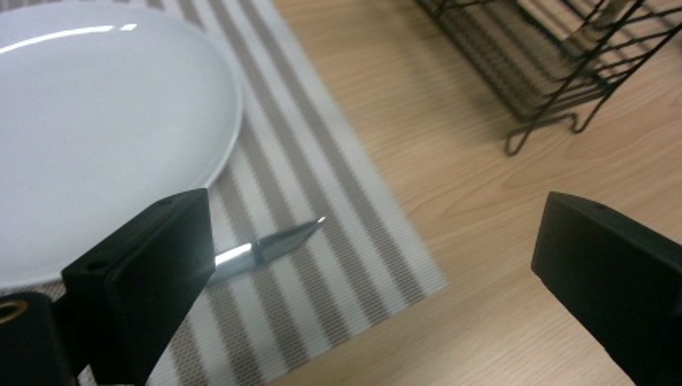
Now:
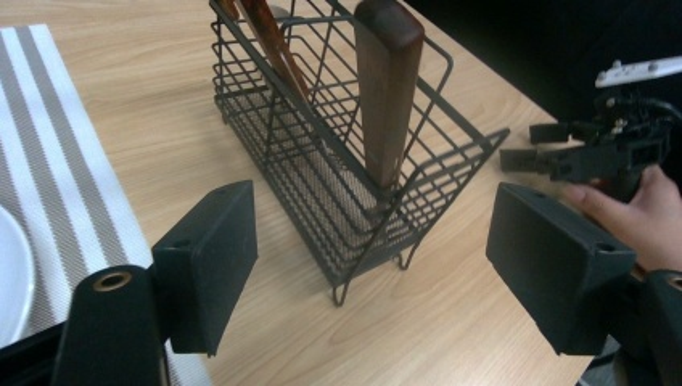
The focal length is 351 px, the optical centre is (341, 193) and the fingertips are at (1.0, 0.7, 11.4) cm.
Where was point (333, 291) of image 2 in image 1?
[507, 142]
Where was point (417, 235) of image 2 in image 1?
[607, 90]
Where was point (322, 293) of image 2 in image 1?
[493, 143]
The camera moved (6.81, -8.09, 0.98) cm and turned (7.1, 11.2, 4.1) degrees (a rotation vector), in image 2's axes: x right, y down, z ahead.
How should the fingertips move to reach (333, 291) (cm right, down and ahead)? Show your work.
Same point in image 1: (507, 142)
Lens distortion: small
With the camera's turn undone = (507, 142) rotated by (-7.1, -11.2, -4.1) degrees = (426, 179)
Disparity in y = 179 − 291 = -112 px
Pixels from centre = 179 − 193 = -14 px
Depth = (focal length × move down − pixels from centre × move ahead) ÷ disparity = (351 × (-8.09) − (-14) × 0.98) ÷ (-112) = (-2839.59 − (-13.72)) ÷ (-112) = -2825.87 ÷ (-112) = 25.2 cm
Right of the camera = (x − centre x) × depth ÷ focal length = (333 − 341) × 25.2 ÷ 351 = -0.6 cm
Down from the camera = (y − centre y) × depth ÷ focal length = (291 − 193) × 25.2 ÷ 351 = 7.0 cm
Offset = (right, down, depth) − fingertips = (-0.6, 7.0, 25.2) − (1.0, 0.7, 11.4) = (-1.6, 6.3, 13.8) cm
Is that point where the fingertips would close? no
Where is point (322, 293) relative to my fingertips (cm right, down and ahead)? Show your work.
Same point in image 1: (493, 143)
Lens distortion: small
With the camera's turn undone = (493, 143) rotated by (-7.1, -11.2, -4.1) degrees = (414, 181)
Disparity in y = 181 − 293 = -112 px
Pixels from centre = 181 − 193 = -12 px
Depth = (focal length × move down − pixels from centre × move ahead) ÷ disparity = (351 × (-8.09) − (-12) × 0.98) ÷ (-112) = (-2839.59 − (-11.76)) ÷ (-112) = -2827.83 ÷ (-112) = 25.2 cm
Right of the camera = (x − centre x) × depth ÷ focal length = (322 − 341) × 25.2 ÷ 351 = -1.4 cm
Down from the camera = (y − centre y) × depth ÷ focal length = (293 − 193) × 25.2 ÷ 351 = 7.2 cm
Offset = (right, down, depth) − fingertips = (-1.4, 7.2, 25.2) − (1.0, 0.7, 11.4) = (-2.4, 6.5, 13.8) cm
Is that point where the fingertips would close? no
